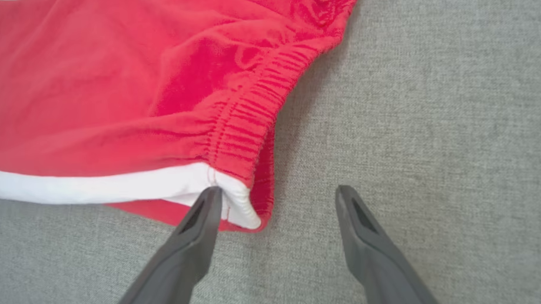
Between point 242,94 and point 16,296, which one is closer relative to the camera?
point 242,94

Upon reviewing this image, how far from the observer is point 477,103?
0.355 ft

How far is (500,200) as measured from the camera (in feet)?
0.311

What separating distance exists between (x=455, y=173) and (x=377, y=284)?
60 mm

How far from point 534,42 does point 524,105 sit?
3.0cm

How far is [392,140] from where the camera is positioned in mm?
114

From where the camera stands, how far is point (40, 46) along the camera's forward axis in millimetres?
216

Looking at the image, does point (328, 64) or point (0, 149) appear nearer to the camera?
point (328, 64)

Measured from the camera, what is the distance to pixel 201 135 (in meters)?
0.110

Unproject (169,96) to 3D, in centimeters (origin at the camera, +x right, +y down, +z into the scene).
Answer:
(-4.7, -2.6, 13.9)

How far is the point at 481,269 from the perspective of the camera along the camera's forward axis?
0.090 m

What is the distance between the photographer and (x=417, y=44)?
12.5 centimetres

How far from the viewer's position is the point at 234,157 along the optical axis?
0.102 m

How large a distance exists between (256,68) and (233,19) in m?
0.042

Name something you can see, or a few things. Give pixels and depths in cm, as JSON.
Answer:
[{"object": "gathered waistband", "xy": [252, 112], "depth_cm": 10.7}]

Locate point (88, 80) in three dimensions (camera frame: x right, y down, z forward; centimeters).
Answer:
(-11.0, -4.3, 18.1)

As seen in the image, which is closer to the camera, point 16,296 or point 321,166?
point 321,166

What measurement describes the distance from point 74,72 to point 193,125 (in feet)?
0.413
